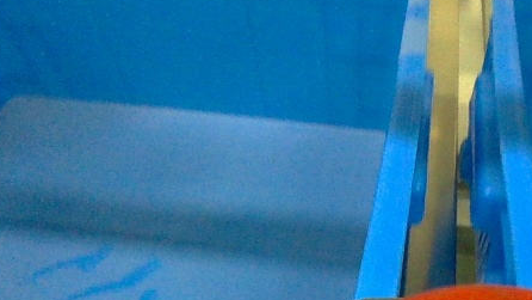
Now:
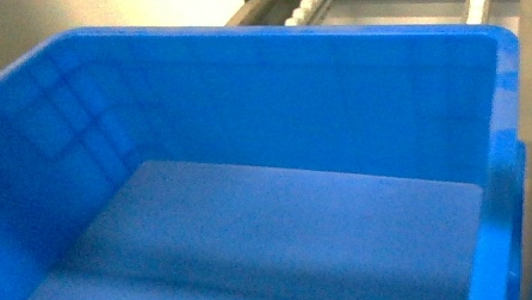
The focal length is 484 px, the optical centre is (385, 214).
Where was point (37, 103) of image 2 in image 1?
out of view
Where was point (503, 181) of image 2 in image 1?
[411, 99]
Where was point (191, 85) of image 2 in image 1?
[73, 5]
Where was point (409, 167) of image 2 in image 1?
[318, 113]
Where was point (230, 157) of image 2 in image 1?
[121, 94]
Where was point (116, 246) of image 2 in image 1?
out of view
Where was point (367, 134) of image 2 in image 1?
[275, 74]
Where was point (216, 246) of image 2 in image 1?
[103, 188]
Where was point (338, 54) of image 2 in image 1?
out of view
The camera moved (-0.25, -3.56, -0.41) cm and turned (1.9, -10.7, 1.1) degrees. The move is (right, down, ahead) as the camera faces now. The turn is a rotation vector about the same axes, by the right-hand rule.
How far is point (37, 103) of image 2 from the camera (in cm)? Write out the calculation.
Same point in image 1: out of view, so can't triangulate
Depth by eye ~ 43.3 cm
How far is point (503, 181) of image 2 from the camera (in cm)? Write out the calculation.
Same point in image 1: (411, 99)
Lens distortion: small
With the camera's turn undone = (411, 99) rotated by (-1.9, 10.7, -1.1) degrees = (501, 112)
Shift in y = 112 - 181 = -69 px
Pixels from centre = 112 - 214 = -102 px
Depth = (focal length * move down - pixels from centre * move ahead) / shift = (484 * (-3.56) - (-102) * (-0.41)) / (-69) = (-1723.04 - 41.82) / (-69) = -1764.86 / (-69) = 25.6 cm
